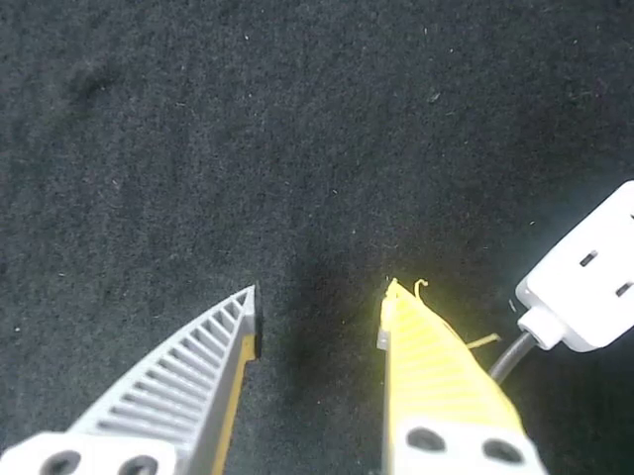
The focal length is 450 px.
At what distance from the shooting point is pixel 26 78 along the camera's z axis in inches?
6.09

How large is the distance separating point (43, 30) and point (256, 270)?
0.11m

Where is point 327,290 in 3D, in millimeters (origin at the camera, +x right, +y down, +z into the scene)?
(7, 19, 147)

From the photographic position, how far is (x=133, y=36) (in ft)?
0.51

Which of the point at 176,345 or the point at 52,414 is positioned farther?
the point at 52,414

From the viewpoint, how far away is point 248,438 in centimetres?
14.3

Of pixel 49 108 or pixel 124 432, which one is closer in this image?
pixel 124 432

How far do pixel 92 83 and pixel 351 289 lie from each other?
0.11 m

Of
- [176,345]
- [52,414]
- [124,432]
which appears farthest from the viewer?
[52,414]

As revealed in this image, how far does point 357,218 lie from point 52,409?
116 mm

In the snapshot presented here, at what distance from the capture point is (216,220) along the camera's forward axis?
0.492ft

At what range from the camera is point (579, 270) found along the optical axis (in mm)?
131

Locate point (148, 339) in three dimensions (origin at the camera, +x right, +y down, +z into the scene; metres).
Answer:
(-0.051, 0.035, 0.146)

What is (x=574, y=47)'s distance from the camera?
155 millimetres

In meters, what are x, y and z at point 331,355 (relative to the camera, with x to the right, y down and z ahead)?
(0.008, 0.040, 0.145)

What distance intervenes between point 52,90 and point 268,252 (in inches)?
3.65

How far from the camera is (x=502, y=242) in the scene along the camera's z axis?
14.9 centimetres

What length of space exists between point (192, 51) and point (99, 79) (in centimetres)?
3.3

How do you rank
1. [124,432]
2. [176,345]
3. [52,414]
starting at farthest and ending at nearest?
[52,414] → [176,345] → [124,432]

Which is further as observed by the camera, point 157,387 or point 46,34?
point 46,34

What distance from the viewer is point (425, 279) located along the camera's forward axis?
14.8 centimetres

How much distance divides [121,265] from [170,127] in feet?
0.16

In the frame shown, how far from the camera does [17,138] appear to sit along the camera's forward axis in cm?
15.3
